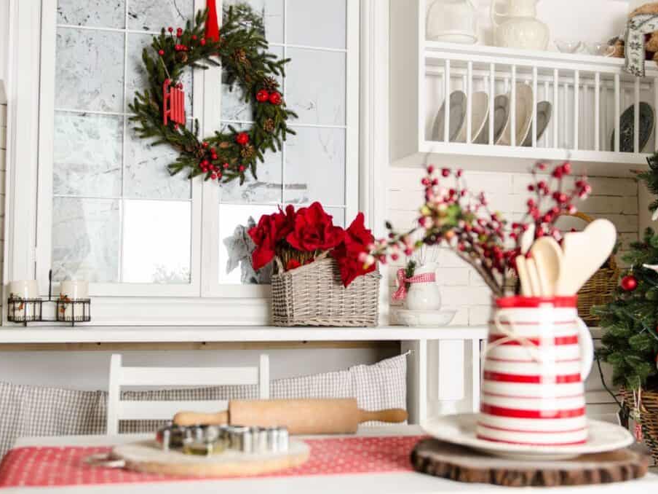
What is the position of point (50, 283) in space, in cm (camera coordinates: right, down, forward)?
(-91, 12, 268)

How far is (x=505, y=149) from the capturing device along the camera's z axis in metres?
2.78

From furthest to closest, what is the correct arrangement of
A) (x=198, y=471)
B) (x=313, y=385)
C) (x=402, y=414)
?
(x=313, y=385)
(x=402, y=414)
(x=198, y=471)

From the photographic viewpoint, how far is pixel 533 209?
128cm

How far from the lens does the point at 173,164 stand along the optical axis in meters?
2.81

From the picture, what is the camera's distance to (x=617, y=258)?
3211mm

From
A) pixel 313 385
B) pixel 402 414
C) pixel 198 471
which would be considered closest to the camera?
pixel 198 471

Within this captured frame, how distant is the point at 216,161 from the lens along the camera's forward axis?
110 inches

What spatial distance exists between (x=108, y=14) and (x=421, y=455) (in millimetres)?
2133

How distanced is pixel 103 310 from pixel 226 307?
41 centimetres

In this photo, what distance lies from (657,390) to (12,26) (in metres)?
2.37

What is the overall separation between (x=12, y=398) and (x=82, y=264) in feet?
1.67

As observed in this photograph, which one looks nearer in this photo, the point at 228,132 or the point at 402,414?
the point at 402,414

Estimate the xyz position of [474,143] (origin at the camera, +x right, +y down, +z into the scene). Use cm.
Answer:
(50, -36, 282)

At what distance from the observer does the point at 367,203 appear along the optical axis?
2.95 metres

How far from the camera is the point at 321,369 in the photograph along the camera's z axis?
288 cm

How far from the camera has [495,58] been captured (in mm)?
2860

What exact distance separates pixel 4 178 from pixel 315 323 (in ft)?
3.72

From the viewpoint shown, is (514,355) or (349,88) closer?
(514,355)

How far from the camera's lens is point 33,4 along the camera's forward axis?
276cm

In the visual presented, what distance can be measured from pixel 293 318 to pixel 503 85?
49.2 inches

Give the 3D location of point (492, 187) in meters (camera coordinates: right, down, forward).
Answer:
(0.62, -0.23, 3.09)

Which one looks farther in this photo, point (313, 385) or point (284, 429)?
point (313, 385)
